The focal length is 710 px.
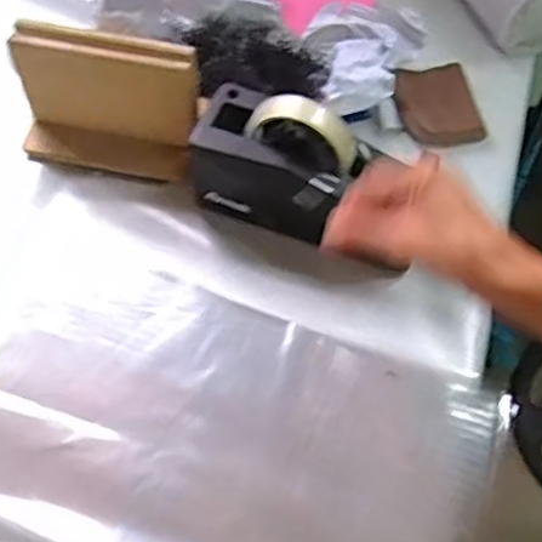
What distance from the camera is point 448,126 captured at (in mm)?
682

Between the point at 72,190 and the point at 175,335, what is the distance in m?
0.181

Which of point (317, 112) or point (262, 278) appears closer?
point (317, 112)

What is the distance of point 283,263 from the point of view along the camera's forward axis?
62.5 cm

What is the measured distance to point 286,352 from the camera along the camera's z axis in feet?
1.902

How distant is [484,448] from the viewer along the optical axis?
1.796 feet

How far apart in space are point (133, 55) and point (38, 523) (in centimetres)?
37.2

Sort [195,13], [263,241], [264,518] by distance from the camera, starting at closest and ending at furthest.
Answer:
[264,518], [263,241], [195,13]

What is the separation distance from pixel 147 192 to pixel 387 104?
25.0 centimetres

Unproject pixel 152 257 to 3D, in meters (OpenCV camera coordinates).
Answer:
(-0.104, -0.012, 0.625)

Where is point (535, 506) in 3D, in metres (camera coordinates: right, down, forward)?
(0.490, 0.435, 1.324)

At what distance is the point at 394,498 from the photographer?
53.0 cm

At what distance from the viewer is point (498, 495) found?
132.2 centimetres

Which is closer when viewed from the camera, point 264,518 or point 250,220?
point 264,518

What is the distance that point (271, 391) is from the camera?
22.31 inches

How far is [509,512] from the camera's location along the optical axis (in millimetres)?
1306

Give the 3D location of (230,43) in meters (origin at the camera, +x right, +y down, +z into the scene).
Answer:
(-0.043, -0.243, 0.746)

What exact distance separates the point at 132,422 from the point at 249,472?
0.317ft

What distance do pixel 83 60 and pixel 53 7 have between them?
21.9 cm

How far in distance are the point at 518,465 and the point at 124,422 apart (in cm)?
103.0

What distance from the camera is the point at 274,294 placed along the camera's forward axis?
1.993ft

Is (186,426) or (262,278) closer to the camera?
(186,426)

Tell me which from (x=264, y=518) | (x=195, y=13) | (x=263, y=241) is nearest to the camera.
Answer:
(x=264, y=518)
